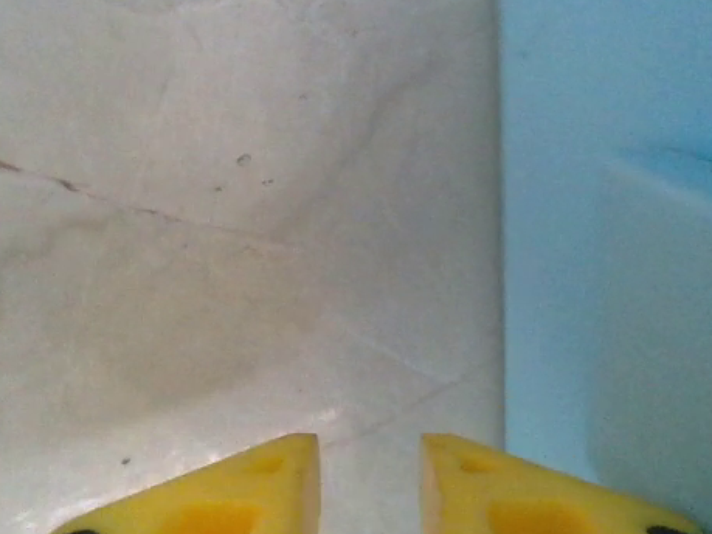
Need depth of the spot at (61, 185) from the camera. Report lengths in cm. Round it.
8 cm or so.
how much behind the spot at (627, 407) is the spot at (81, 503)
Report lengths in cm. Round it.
Depth difference is 2 cm.
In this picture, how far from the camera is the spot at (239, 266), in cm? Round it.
Roughly 10 cm from the viewpoint.
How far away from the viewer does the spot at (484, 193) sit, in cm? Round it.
Depth: 11 cm.
